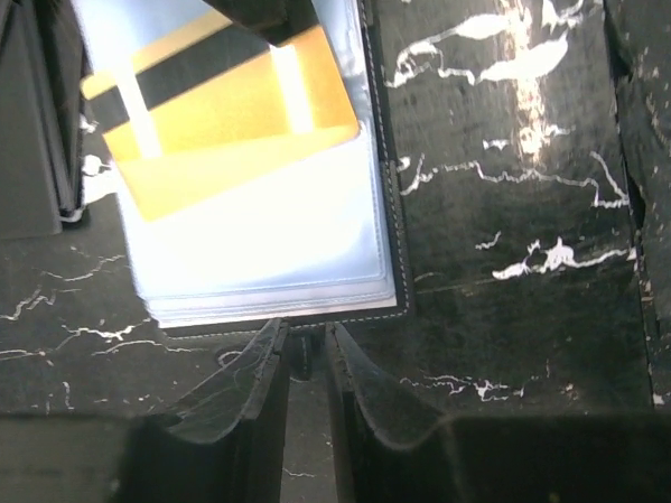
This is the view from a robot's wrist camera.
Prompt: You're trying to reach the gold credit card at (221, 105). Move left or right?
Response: left

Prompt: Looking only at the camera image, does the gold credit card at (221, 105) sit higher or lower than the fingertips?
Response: higher

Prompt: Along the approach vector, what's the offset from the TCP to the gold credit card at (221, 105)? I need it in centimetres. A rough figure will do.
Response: 6 centimetres

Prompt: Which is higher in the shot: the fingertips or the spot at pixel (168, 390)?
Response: the fingertips

